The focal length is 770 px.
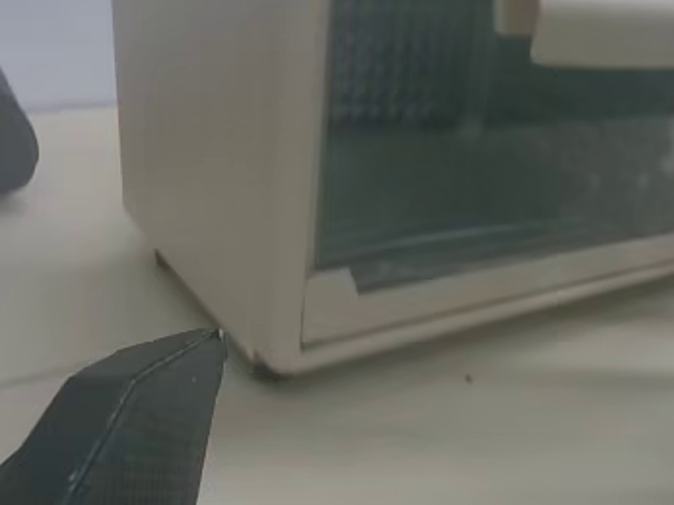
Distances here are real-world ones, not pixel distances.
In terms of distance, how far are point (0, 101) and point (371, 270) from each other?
250mm

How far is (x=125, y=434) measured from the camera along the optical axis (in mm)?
72

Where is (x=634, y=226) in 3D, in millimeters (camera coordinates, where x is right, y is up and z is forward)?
(143, 13, 358)

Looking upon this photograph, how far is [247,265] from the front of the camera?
0.912 feet

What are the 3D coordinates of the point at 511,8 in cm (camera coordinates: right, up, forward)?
(6.0, 8.4, 26.5)

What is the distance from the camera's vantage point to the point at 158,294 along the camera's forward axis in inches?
14.08

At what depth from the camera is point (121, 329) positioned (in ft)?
1.071

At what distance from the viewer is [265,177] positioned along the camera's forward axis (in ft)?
0.842

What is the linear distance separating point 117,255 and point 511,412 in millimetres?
211

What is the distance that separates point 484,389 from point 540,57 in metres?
0.134

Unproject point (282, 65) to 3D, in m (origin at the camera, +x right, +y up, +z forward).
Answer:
(-0.016, 0.056, 0.238)

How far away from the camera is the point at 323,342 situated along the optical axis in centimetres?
28.7

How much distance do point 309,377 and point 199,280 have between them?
0.062 m

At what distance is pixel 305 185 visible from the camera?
25.5cm

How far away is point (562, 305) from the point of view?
382mm

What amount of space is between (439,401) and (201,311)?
0.115 metres

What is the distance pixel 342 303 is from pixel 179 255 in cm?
9.1

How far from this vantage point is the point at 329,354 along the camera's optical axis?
287 mm
